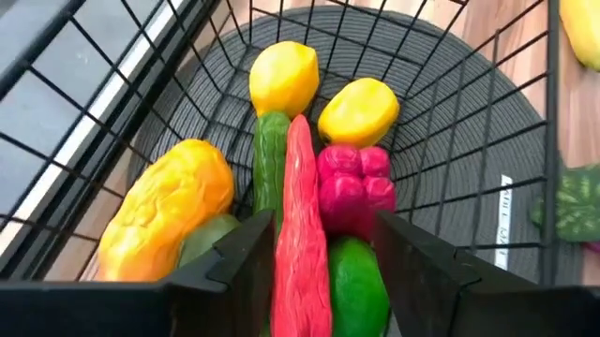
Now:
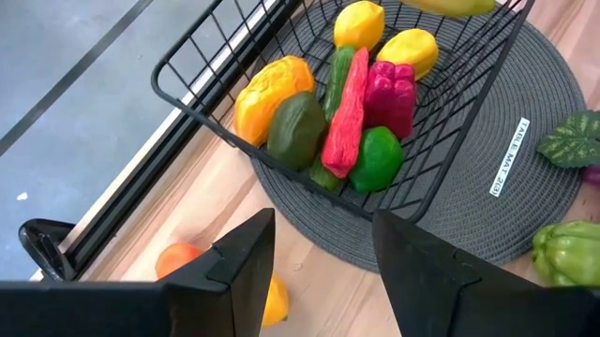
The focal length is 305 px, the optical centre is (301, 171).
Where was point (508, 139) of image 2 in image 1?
[495, 207]
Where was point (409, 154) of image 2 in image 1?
hidden
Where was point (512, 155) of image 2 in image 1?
[505, 230]
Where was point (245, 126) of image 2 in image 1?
hidden
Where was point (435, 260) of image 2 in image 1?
on the gripper
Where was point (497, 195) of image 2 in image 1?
hidden
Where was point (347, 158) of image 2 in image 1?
[317, 333]
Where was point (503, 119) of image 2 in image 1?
[484, 181]
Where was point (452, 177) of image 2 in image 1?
hidden
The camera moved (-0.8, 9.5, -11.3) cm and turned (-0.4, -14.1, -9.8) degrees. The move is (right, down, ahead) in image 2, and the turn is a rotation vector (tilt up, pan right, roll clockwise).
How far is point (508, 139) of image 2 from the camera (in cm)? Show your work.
In image 1: (495, 207)
Lens distortion: small
Without the rotation = (495, 207) rotated by (0.4, 14.1, 9.8) degrees = (610, 260)
Disparity in y = 260 − 139 = 121 px
Pixels from centre = 260 − 171 = 89 px
Depth = (focal length × move down − pixels from centre × move ahead) / disparity = (305 × 9.5 − 89 × (-11.3)) / 121 = (2897.5 − (-1005.7)) / 121 = 3903.2 / 121 = 32.3 cm
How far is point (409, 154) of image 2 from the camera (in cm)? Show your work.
In image 1: hidden, so can't triangulate
Depth by eye ≈ 32.2 cm
